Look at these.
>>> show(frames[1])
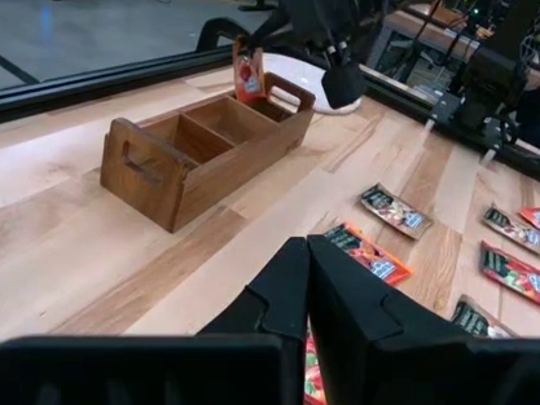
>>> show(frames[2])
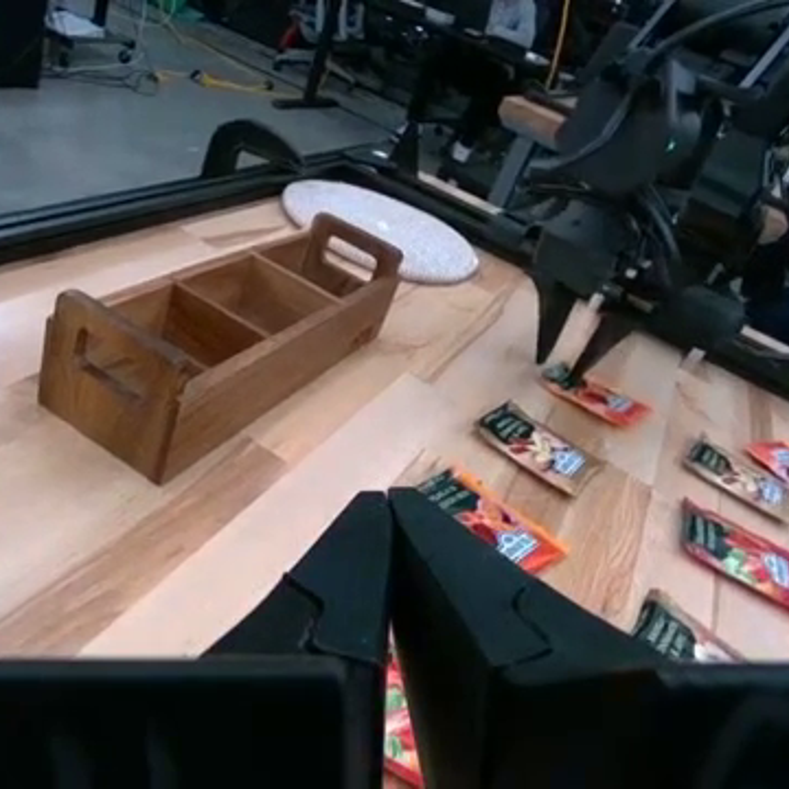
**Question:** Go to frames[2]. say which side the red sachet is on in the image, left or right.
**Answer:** Right

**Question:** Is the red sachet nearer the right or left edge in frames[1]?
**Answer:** Right

